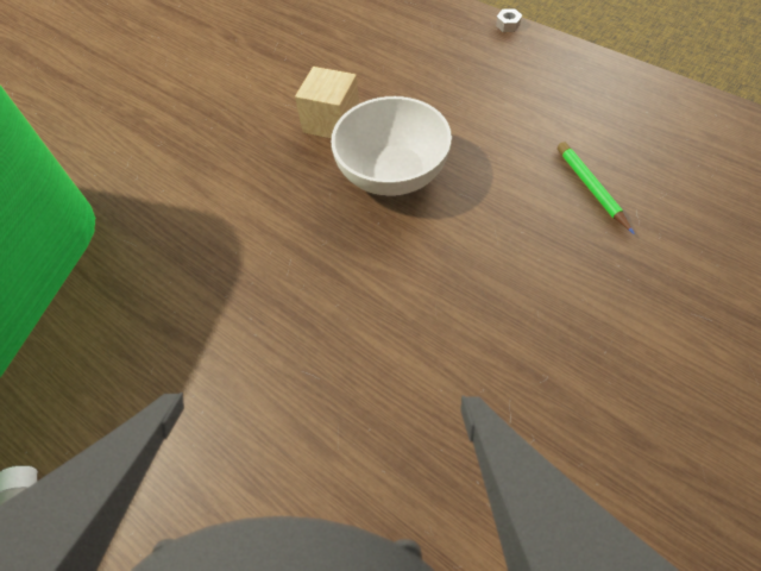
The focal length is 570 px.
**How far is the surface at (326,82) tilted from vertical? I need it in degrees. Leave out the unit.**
90

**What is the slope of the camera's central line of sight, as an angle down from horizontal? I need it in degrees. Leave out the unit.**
58

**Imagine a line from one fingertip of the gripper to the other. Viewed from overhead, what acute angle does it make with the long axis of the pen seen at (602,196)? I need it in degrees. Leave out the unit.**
68

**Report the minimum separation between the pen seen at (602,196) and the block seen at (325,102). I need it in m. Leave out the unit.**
0.164

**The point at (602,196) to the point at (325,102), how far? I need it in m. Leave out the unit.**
0.217

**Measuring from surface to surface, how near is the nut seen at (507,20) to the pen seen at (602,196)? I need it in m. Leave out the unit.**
0.151

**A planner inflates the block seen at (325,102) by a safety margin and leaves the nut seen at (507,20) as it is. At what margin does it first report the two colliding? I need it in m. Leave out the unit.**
0.163

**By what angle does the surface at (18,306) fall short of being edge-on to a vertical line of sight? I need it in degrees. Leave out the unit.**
0

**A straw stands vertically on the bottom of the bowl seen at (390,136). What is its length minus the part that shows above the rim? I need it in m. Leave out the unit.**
0.032

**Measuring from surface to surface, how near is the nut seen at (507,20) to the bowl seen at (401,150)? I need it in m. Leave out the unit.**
0.155

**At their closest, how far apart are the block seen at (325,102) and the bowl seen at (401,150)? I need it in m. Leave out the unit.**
0.008

